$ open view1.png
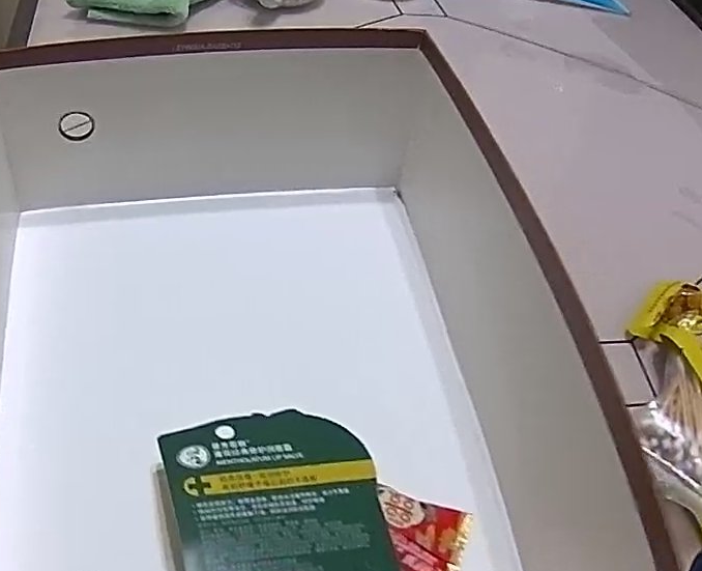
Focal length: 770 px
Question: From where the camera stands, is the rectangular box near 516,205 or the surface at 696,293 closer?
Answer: The rectangular box near 516,205 and the surface at 696,293 differ in depth, and the closer of them is the rectangular box near 516,205.

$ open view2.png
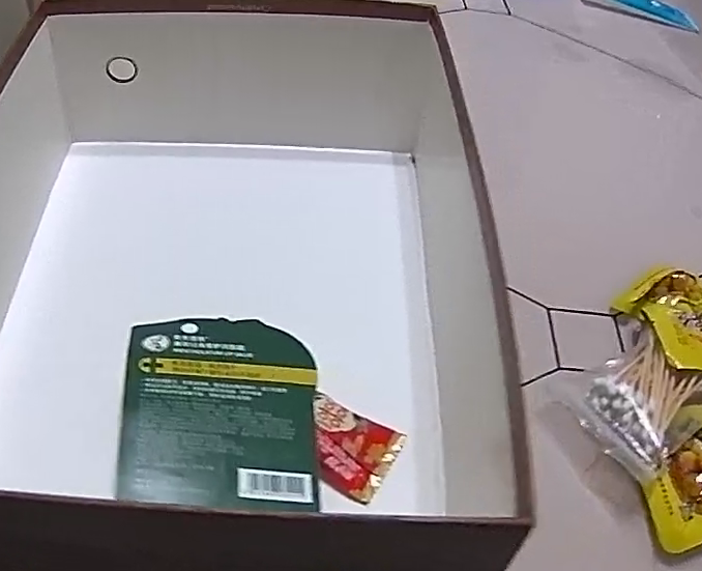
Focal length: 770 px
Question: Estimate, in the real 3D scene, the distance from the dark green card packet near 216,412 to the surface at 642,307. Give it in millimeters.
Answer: As the crow flies, the dark green card packet near 216,412 to the surface at 642,307 is 263 millimeters.

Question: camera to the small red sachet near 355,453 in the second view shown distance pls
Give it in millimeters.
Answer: The z-distance from the camera to the small red sachet near 355,453 in the second view shown is 355 millimeters.

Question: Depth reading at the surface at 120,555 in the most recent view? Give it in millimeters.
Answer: In camera coordinates, the surface at 120,555 in the most recent view has a depth of 236 millimeters.

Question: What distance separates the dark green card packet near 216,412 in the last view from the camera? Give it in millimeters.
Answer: The dark green card packet near 216,412 in the last view lies at roughly 339 millimeters from the camera.

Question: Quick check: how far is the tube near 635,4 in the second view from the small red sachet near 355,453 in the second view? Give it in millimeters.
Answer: Going straight from the tube near 635,4 in the second view to the small red sachet near 355,453 in the second view covers 643 millimeters.

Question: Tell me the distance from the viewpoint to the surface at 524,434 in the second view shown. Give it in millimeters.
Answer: The camera sees the surface at 524,434 in the second view shown at a depth of 248 millimeters.

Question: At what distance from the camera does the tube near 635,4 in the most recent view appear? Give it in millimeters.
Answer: The picture puts the tube near 635,4 in the most recent view at a depth of 762 millimeters.

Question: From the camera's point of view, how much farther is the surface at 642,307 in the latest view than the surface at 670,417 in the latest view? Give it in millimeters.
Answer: From the viewpoint, the surface at 642,307 in the latest view is farther than the surface at 670,417 in the latest view by approximately 75 millimeters.

